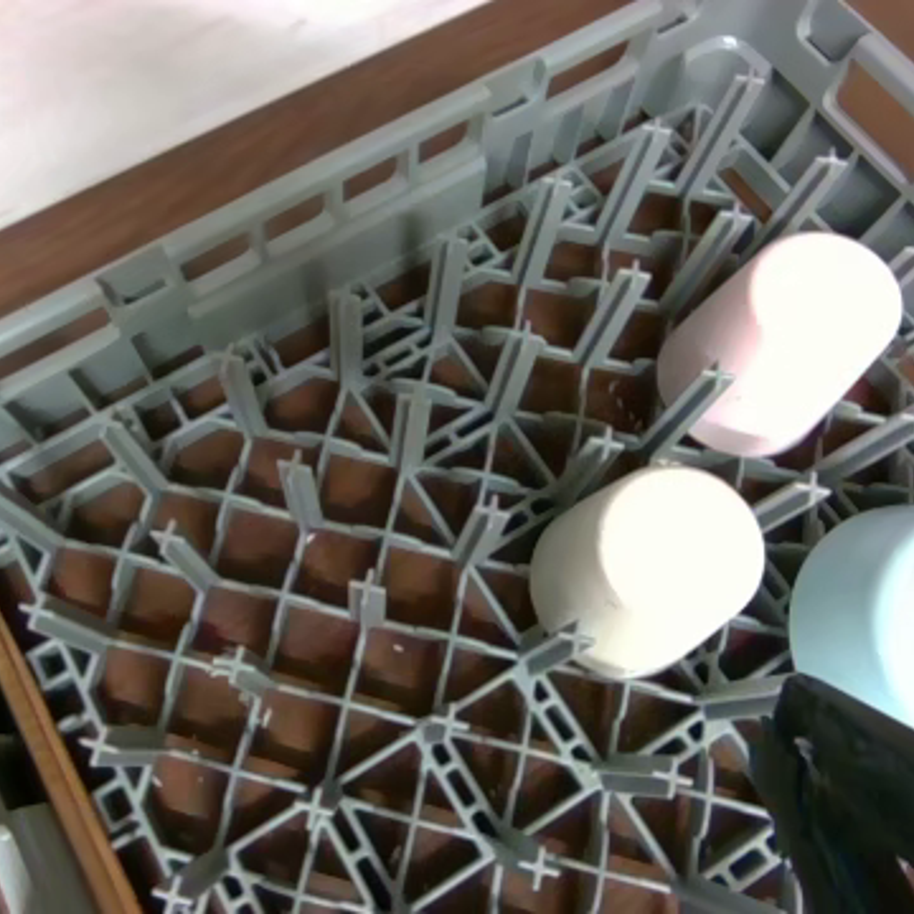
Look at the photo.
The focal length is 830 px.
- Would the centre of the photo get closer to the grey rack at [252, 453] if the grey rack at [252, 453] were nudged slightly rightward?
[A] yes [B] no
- [A]
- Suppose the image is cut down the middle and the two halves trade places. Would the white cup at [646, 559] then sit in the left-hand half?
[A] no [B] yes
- [B]
